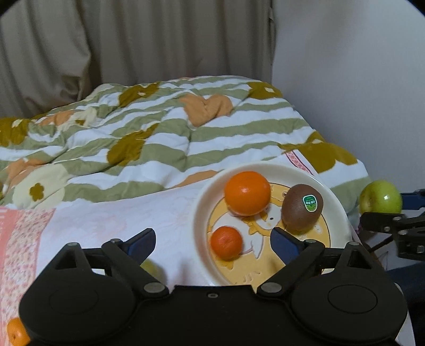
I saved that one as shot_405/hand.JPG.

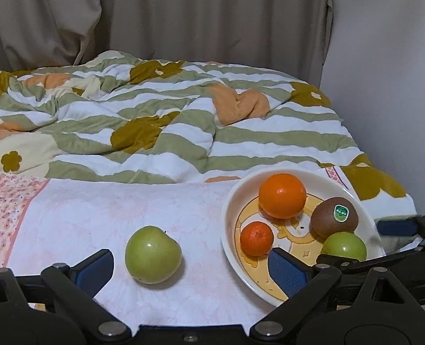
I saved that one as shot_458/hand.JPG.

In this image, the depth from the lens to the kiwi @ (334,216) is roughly 27.8 centimeters.
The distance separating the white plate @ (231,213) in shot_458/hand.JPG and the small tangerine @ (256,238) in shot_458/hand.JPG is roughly 4.5 centimeters.
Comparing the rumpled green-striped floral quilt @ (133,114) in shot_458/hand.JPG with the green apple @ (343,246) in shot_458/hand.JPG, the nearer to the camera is the green apple.
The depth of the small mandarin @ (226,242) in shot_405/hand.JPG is 20.0 centimeters.
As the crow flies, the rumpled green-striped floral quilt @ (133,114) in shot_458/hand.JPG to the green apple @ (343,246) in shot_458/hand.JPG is 73.1 centimeters.
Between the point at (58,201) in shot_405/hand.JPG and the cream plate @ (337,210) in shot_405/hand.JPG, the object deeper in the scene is the point at (58,201) in shot_405/hand.JPG.
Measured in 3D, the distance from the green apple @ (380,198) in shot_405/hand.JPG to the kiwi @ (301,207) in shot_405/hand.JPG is 9.6 centimeters.
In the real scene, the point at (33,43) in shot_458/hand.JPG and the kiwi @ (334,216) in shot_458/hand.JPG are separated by 140.3 centimeters, point to point.
